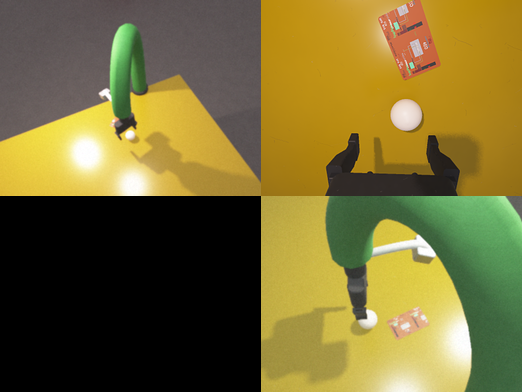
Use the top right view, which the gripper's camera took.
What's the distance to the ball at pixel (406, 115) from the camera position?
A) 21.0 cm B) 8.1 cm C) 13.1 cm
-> A
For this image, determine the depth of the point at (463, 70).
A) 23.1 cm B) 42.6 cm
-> A
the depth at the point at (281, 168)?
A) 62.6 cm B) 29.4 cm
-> B
